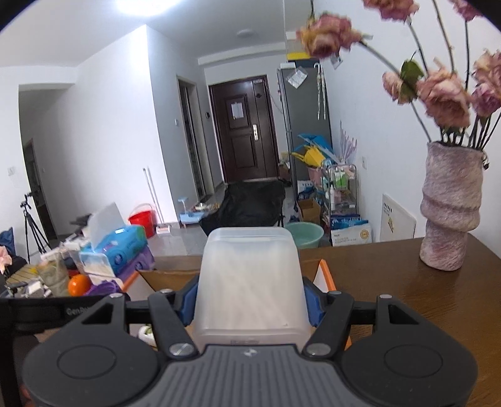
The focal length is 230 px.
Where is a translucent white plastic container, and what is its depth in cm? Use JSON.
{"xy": [250, 281], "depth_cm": 11.2}
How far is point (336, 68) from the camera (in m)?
1.718
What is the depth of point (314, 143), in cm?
215.5
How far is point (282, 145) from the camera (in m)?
4.366
